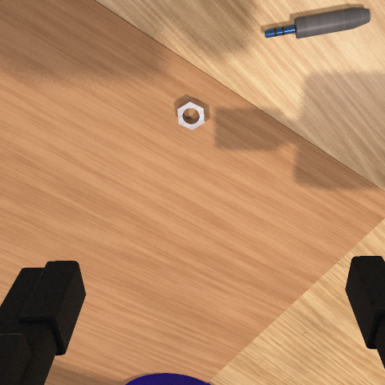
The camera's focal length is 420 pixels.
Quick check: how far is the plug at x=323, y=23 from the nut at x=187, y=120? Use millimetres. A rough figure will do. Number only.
78
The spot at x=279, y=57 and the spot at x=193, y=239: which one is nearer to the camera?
spot at x=279, y=57
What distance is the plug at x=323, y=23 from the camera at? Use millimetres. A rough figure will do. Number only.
178
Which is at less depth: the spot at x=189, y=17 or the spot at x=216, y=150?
spot at x=189, y=17
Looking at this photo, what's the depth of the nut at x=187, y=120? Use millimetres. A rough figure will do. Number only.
211
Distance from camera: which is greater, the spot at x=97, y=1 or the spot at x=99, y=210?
spot at x=99, y=210
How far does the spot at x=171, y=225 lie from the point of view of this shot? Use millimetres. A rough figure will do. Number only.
251
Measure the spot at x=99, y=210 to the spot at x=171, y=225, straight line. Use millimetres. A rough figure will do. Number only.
43
